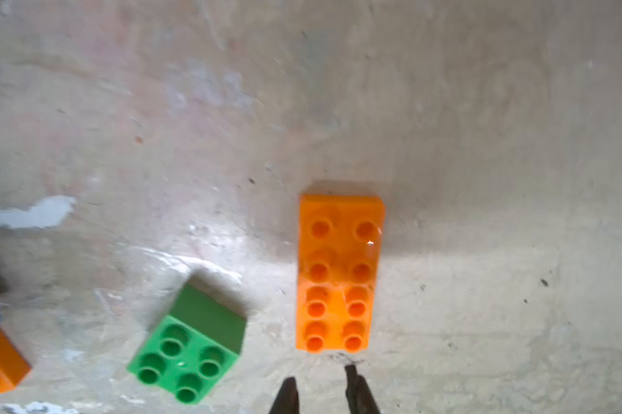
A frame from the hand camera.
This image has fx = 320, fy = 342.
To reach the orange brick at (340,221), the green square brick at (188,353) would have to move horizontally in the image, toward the right.
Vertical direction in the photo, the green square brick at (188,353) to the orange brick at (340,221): up.
